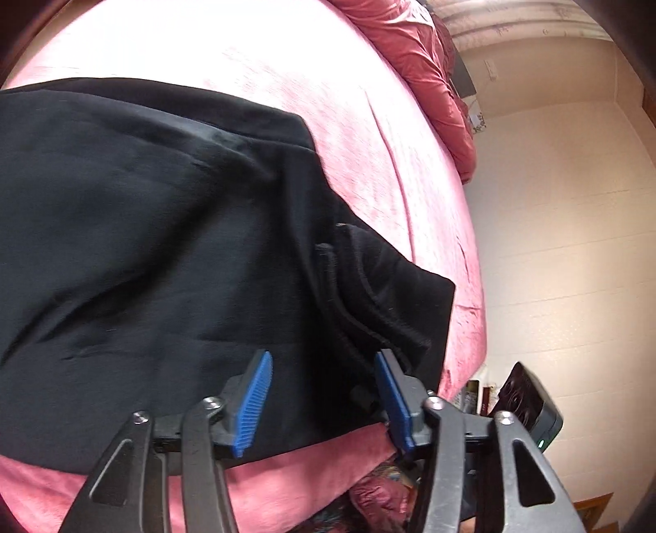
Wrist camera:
Operator: Please report the distance between the lens and the spot at pixel <247, 461>. Give it in centimetres. Format: JSON
Robot: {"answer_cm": 13.7}
Operator: How do the spot at pixel <247, 348> and the spot at pixel <459, 428> compare, which is closer to the camera? Format: JSON
Robot: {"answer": "spot at pixel <459, 428>"}
Operator: Checking: how far is the spot at pixel <327, 90> from my camera right now in centimetres? Format: JSON
Robot: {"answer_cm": 26.7}
Operator: i need the depth for the spot at pixel <137, 290>
Give it in centimetres. Format: JSON
Robot: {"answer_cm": 10.4}
Operator: I want to know how far the spot at pixel <217, 90> is from the camera. Give it in centimetres. Format: JSON
Robot: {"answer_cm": 14.7}
